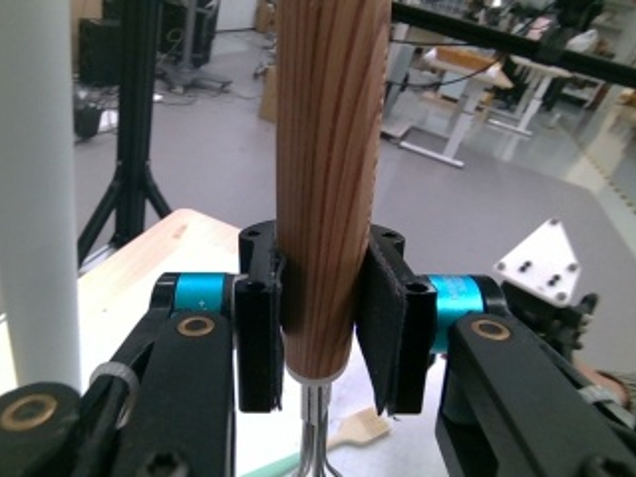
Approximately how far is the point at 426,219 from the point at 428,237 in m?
0.19

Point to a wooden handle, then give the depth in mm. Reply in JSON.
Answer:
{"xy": [328, 187], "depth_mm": 82}

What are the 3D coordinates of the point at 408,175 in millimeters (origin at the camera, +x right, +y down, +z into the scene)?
(590, -417, 2927)

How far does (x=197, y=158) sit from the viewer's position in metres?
2.33

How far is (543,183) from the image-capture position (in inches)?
141.10

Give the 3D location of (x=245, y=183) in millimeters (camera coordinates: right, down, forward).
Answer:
(-381, -285, 2218)

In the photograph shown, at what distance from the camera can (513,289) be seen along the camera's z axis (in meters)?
0.34

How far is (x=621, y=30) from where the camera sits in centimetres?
485.4

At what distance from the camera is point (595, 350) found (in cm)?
182.3

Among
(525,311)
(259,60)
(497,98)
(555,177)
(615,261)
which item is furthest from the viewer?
(497,98)

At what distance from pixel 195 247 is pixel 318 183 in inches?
23.05

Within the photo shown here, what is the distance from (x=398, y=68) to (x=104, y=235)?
283.5 centimetres

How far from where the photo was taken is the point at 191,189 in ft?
6.63

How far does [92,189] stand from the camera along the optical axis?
70.38 inches

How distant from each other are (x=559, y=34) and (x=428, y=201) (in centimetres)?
175.7

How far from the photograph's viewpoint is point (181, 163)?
2.21 meters

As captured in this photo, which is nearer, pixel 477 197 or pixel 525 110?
pixel 477 197

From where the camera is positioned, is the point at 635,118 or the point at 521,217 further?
the point at 635,118
